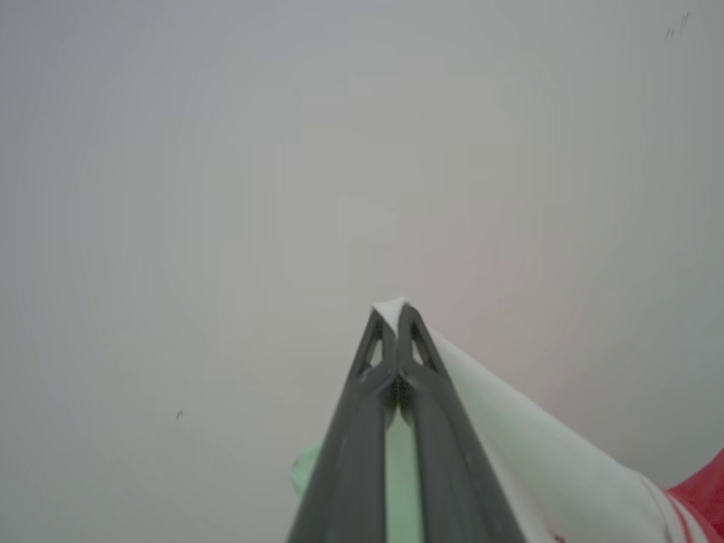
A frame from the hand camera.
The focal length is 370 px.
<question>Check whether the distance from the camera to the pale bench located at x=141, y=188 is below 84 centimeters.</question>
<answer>yep</answer>
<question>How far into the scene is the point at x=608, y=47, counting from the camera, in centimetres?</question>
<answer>33.8 centimeters from the camera.</answer>
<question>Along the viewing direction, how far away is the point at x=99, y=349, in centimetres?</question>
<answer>The point at x=99, y=349 sits about 34.1 centimeters away.</answer>
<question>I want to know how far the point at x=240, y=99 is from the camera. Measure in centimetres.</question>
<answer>The point at x=240, y=99 sits about 34.8 centimeters away.</answer>
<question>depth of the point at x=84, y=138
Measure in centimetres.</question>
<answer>Its depth is about 34.4 centimeters.</answer>
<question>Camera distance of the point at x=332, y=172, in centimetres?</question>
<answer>36.4 centimeters, roughly.</answer>
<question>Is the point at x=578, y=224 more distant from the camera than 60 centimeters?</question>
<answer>nope</answer>
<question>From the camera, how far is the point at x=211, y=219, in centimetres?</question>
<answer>Depth: 33.9 centimeters.</answer>
